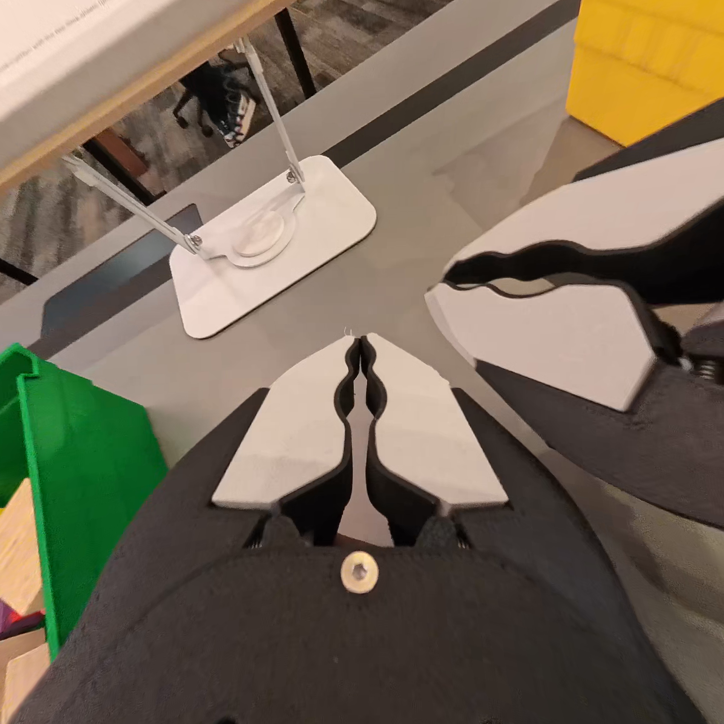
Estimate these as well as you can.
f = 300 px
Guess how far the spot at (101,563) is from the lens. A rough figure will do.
The spot at (101,563) has a depth from the camera of 15 cm.
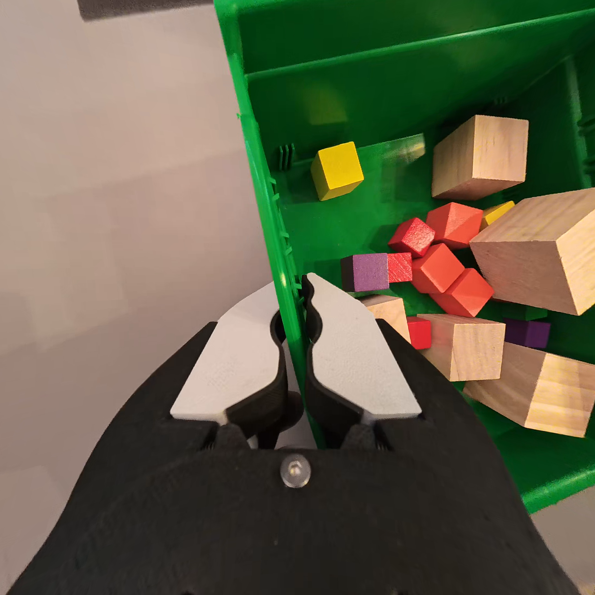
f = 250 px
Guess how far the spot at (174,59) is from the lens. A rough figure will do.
The spot at (174,59) has a depth from the camera of 21 cm.
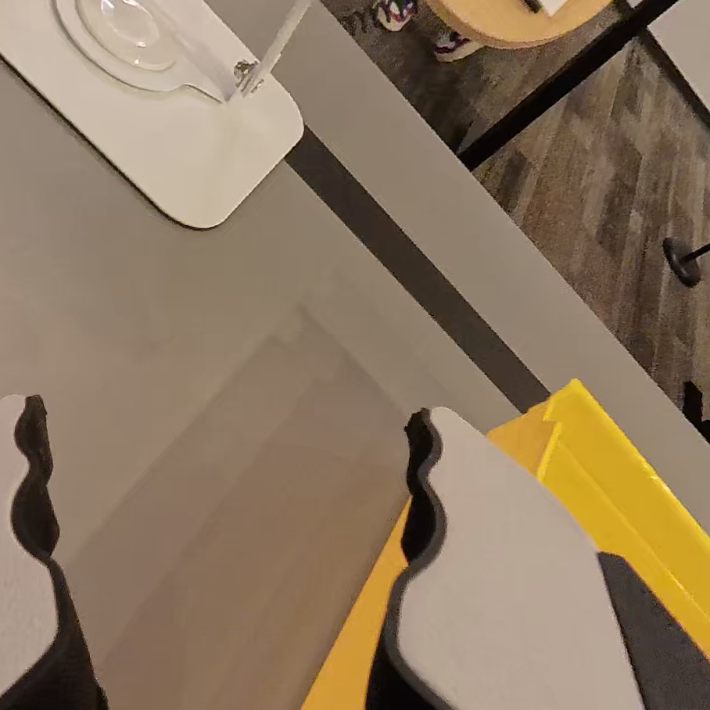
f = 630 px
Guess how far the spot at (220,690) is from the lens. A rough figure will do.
The spot at (220,690) has a depth from the camera of 25 cm.
